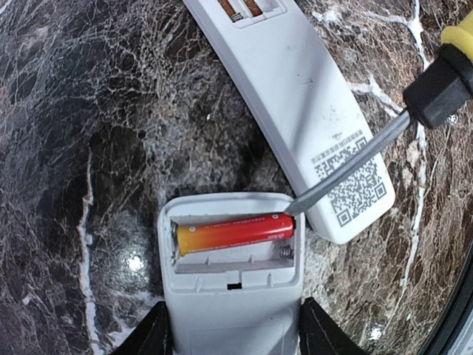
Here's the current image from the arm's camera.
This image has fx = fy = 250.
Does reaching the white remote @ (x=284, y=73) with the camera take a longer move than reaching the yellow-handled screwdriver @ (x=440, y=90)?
yes

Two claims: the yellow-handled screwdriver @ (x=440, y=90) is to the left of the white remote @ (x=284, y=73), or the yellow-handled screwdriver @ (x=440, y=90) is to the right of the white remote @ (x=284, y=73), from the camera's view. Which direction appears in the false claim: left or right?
left

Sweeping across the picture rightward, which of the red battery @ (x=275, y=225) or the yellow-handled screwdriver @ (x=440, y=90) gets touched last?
the yellow-handled screwdriver

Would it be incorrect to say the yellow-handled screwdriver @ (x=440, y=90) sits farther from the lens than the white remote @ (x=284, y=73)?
yes

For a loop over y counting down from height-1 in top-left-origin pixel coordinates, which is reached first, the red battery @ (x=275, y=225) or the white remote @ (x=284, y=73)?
the red battery

